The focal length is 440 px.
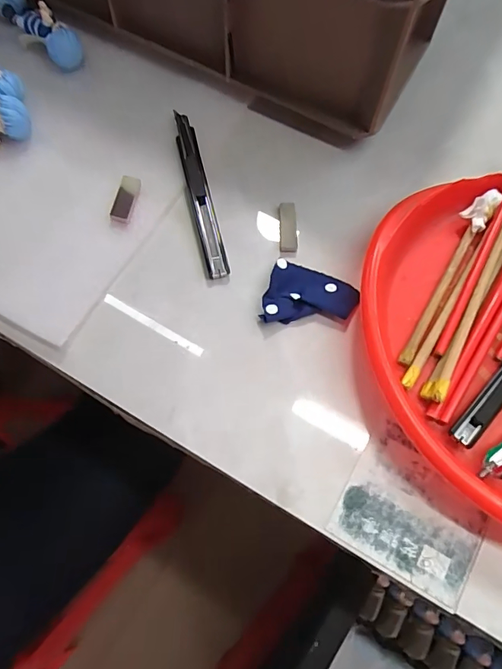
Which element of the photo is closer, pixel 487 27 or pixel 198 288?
pixel 198 288

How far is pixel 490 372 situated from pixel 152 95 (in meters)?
0.330

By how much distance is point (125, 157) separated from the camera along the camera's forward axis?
33.8 cm

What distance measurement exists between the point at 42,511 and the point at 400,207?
418 millimetres

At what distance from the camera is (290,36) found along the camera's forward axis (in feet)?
1.004

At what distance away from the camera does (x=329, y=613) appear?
36.5cm

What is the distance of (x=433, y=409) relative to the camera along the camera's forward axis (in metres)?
0.266

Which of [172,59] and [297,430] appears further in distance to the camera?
[172,59]

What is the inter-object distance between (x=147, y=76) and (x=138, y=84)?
0.013 metres

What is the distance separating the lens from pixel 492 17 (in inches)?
15.84

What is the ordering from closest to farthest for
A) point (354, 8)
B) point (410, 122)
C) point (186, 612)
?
point (354, 8)
point (410, 122)
point (186, 612)

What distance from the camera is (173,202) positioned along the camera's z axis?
326 mm

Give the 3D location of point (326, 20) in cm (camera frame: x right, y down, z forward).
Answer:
(4.7, -19.5, 27.6)

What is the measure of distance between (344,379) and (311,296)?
59mm

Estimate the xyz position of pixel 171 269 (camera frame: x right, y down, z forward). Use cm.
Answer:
(-5.5, -4.5, 30.8)

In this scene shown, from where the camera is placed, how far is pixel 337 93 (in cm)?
32.0

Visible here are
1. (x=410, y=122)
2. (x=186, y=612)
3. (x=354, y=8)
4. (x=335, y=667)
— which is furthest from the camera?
(x=186, y=612)

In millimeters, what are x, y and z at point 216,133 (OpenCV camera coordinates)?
(-28, -160, 355)

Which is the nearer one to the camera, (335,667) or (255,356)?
(255,356)

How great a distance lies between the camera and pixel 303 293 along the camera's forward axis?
298 millimetres

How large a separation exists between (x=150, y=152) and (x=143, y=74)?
9.0 centimetres

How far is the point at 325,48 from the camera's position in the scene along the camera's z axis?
29.7 cm

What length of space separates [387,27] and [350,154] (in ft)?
0.315
